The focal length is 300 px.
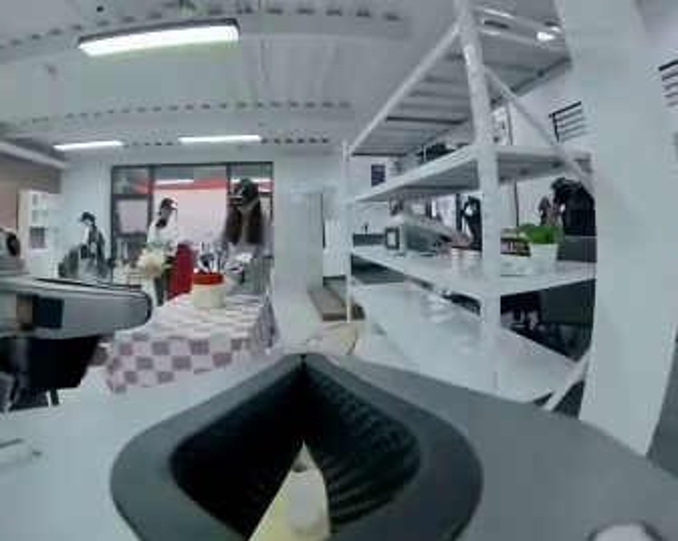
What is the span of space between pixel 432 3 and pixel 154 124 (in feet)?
11.99

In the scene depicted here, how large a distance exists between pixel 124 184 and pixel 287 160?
2.81 meters

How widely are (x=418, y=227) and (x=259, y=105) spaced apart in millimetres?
2993

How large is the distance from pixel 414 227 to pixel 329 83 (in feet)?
7.74

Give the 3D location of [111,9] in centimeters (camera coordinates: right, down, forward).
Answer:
(-166.4, -184.4, 132.9)

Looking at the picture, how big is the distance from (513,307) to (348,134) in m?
3.51

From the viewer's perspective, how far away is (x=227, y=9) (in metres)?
1.62

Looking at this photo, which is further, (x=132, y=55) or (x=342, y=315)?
(x=342, y=315)

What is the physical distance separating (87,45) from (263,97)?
228.1cm

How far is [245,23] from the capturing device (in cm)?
172.1

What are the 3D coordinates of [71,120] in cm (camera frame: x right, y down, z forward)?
(-380.8, -196.3, 299.8)

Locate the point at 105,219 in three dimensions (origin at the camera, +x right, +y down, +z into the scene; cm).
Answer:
(-381.4, -69.2, 412.2)

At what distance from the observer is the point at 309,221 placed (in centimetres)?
500.9

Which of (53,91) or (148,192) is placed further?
(148,192)

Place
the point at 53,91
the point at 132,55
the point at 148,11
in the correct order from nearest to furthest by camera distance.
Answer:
the point at 148,11
the point at 132,55
the point at 53,91

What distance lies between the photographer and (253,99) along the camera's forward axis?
10.987 feet

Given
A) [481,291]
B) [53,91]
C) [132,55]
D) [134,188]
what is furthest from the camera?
[134,188]

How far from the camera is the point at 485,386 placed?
0.91m

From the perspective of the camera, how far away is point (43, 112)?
2.63 m

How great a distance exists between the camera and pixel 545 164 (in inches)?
41.72

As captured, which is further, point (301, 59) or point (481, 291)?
point (301, 59)

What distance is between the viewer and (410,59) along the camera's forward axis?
8.425ft

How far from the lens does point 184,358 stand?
1206mm
